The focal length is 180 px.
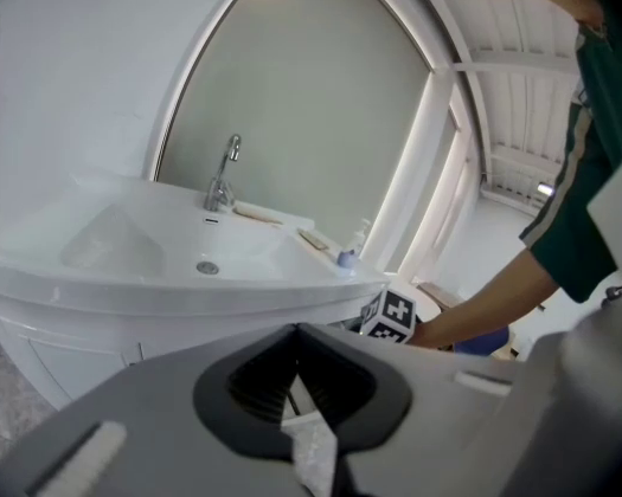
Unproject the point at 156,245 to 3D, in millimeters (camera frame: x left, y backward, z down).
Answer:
(444, -408, -4)

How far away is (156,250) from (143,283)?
0.346m

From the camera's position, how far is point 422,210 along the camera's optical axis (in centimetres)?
196.5

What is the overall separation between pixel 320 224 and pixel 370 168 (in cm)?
54.7

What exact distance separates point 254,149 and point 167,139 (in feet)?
1.209

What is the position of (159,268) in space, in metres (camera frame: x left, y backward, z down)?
(0.385, -0.363, 0.055)

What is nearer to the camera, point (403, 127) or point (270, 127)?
point (270, 127)

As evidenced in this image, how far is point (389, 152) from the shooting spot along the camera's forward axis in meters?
1.218

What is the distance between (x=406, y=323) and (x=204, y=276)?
1.606 ft

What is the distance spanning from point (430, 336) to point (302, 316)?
259 millimetres

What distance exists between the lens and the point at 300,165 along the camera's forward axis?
2.861ft

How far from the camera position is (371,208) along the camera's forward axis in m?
1.390

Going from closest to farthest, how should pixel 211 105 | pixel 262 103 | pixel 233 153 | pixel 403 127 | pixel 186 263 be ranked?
pixel 233 153 → pixel 186 263 → pixel 211 105 → pixel 262 103 → pixel 403 127

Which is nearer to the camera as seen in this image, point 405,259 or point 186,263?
point 186,263

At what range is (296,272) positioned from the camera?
0.605 m

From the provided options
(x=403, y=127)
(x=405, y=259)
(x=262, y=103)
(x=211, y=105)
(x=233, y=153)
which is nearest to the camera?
(x=233, y=153)

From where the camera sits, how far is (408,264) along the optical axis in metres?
2.266

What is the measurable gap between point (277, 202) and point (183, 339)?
77.0 cm

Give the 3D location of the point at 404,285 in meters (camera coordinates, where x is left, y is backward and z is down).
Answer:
(-0.913, -1.650, 0.365)

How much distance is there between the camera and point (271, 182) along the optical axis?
2.722 feet

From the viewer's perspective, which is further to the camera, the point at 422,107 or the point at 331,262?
the point at 422,107

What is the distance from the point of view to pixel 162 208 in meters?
0.415

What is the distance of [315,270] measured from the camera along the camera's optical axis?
22.23 inches
